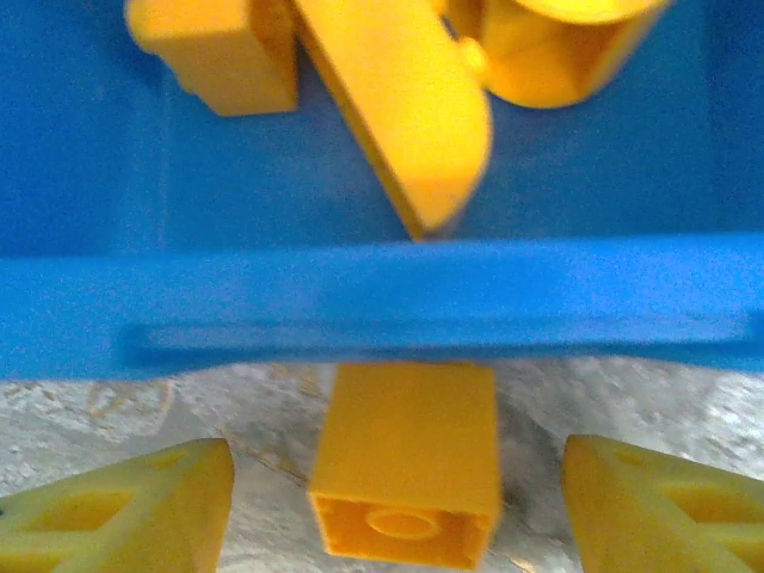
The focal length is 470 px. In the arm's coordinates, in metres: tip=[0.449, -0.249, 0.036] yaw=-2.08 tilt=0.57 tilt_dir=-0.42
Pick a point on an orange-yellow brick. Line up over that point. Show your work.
Orange-yellow brick: at (407, 472)
Going straight down, the gripper lands at: (394, 463)
Error right in the picture ≈ 0.003 m
Error up in the picture ≈ 0.002 m
Picture right, in the arm's axes = (cos(yaw), sin(yaw)) = (cos(-2.08), sin(-2.08)) = (-0.487, -0.873)
Picture up, in the arm's axes = (-sin(yaw), cos(yaw)) = (0.873, -0.487)
Move = error right × picture right + error up × picture up = 0.003 × (-0.487, -0.873) + 0.002 × (0.873, -0.487) = (0.000, -0.004) m
Target = tip + move = (0.449, -0.249) + (0.000, -0.004) = (0.449, -0.253) m
Length of the move = √(0.000² + (-0.004)²) = 0.004 m
Lined up already (within 0.02 m)? 0.004 < 0.02, so yes
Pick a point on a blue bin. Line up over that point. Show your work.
Blue bin: at (383, 305)
Going straight down, the gripper lands at: (394, 463)
Error right in the picture ≈ 0.002 m
Error up in the picture ≈ 0.027 m
Picture right, in the arm's axes = (cos(yaw), sin(yaw)) = (cos(-2.08), sin(-2.08)) = (-0.487, -0.873)
Picture up, in the arm's axes = (-sin(yaw), cos(yaw)) = (0.873, -0.487)
Move = error right × picture right + error up × picture up = 0.002 × (-0.487, -0.873) + 0.027 × (0.873, -0.487) = (0.023, -0.015) m
Target = tip + move = (0.449, -0.249) + (0.023, -0.015) = (0.472, -0.264) m
Length of the move = √(0.023² + (-0.015)²) = 0.027 m
Lined up already (within 0.02 m)? 0.027 ≥ 0.02, so no
